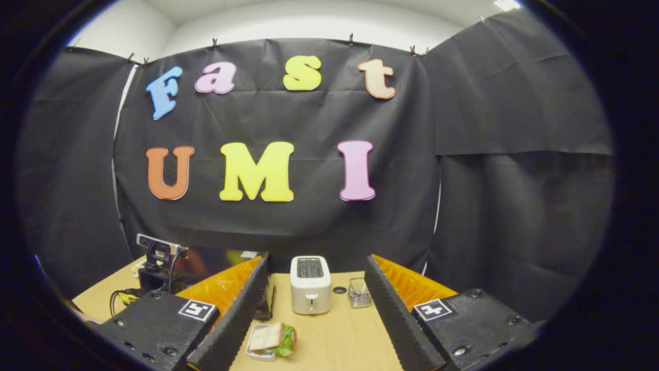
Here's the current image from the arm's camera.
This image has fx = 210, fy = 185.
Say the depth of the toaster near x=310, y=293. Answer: That's 21 in.
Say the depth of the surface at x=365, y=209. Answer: That's 36 in.
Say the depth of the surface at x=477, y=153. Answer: That's 26 in.
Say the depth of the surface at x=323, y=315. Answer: That's 21 in.
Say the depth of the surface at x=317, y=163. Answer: That's 35 in.
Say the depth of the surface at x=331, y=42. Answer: That's 34 in.
